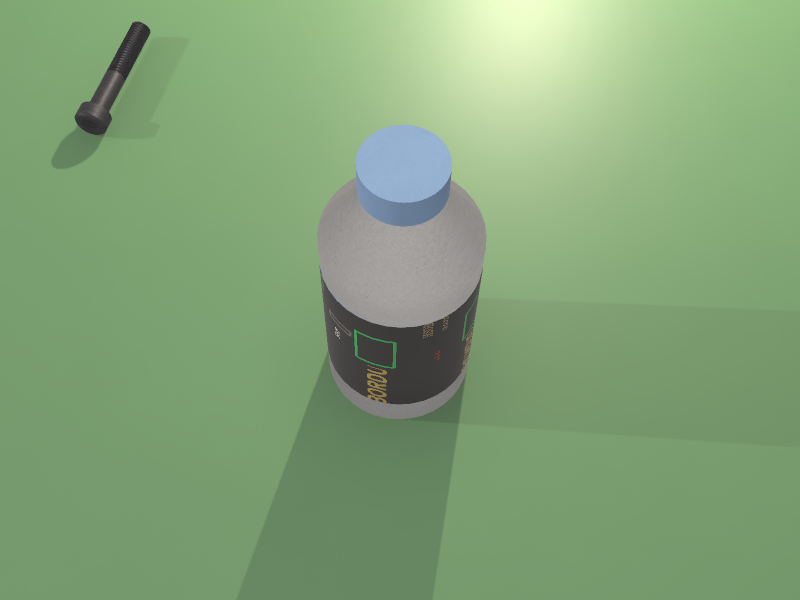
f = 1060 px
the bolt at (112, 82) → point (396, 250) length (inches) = 9
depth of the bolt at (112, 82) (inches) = 20
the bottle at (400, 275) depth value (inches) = 13
